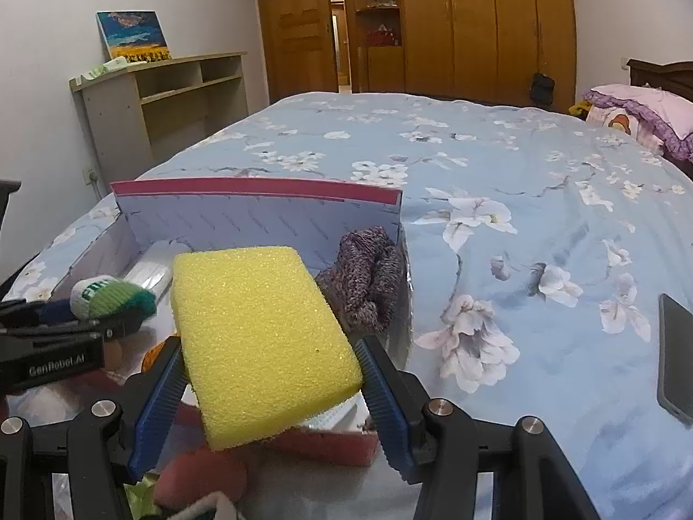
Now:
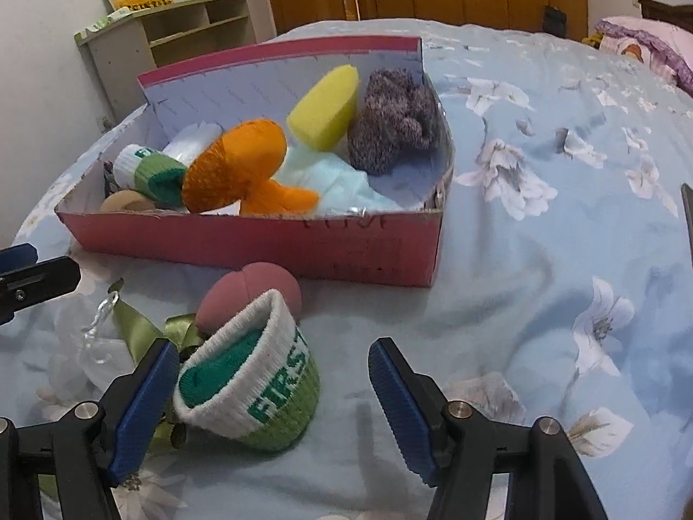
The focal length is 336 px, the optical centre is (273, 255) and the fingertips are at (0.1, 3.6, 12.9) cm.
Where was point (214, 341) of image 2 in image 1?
out of view
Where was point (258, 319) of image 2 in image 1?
[206, 510]
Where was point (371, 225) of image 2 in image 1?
[312, 436]
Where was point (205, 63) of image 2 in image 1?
[177, 187]
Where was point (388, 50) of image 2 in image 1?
[365, 201]
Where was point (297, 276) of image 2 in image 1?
[244, 452]
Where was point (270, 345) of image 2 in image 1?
out of view
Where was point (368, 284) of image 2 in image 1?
[310, 461]
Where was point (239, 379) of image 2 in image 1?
out of view
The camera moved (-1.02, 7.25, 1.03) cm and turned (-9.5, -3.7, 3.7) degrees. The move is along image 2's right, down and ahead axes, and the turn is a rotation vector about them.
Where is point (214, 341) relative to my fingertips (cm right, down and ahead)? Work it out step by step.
In image 1: out of view, so can't triangulate
Estimated depth: about 12.2 cm
Right of the camera: about -2.2 cm
Down from the camera: about 3.3 cm
From the fingertips = (right, down, depth) - fingertips = (-2.2, 3.3, 12.2) - (0.1, 3.6, 12.9) = (-2.3, -0.3, -0.7) cm
Between the fingers? maybe
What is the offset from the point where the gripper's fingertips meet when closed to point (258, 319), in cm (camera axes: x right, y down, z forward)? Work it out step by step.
In image 1: (206, 510)
Lens distortion: too large to triangulate
Estimated depth: about 12.3 cm
Right of the camera = (x - centre x) * depth / focal length = (258 - 273) * 12.3 / 336 = -0.5 cm
Down from the camera = (y - centre y) * depth / focal length = (319 - 255) * 12.3 / 336 = 2.3 cm
From the fingertips = (right, down, depth) - fingertips = (-0.5, 2.3, 12.3) - (0.1, 3.6, 12.9) = (-0.6, -1.3, -0.6) cm
Between the fingers? maybe
